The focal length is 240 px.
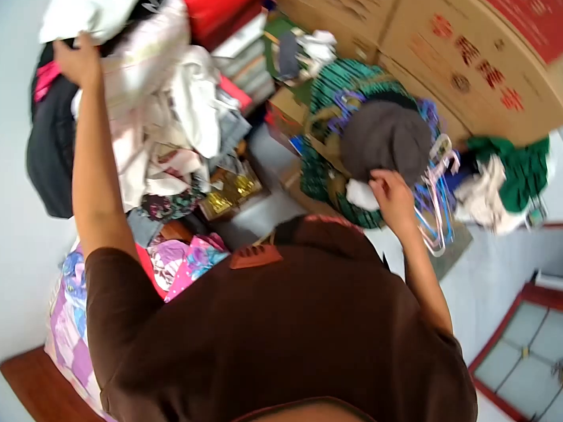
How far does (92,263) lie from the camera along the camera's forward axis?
0.216m

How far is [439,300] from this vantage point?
349 millimetres

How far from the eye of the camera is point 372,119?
51.1cm

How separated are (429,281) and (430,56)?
512 mm

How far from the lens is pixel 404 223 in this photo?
39.3 cm

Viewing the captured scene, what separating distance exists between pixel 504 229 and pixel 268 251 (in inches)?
27.55

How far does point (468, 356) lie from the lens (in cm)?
161.1

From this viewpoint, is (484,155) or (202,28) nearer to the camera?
(484,155)

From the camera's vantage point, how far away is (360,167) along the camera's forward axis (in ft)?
1.797

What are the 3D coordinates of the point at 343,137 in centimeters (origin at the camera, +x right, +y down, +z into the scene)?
(15.0, -17.5, 55.5)

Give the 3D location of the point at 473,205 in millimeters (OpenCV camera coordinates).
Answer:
(545, -4, 535)

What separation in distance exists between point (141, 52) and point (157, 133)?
232 millimetres

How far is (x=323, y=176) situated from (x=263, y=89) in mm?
689

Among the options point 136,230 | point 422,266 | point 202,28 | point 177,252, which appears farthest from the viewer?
point 177,252

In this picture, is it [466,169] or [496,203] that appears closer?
[496,203]

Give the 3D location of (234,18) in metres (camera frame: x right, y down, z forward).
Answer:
(-0.155, -0.598, 0.575)

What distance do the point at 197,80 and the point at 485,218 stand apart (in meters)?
0.916

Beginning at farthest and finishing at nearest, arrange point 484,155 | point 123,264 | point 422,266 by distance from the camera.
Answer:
point 484,155 > point 422,266 > point 123,264

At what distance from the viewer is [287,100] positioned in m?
0.944

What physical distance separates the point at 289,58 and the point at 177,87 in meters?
0.372

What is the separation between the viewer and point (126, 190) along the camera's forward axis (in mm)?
563

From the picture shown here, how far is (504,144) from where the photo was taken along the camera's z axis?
0.400m

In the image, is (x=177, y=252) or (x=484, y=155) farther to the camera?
(x=177, y=252)
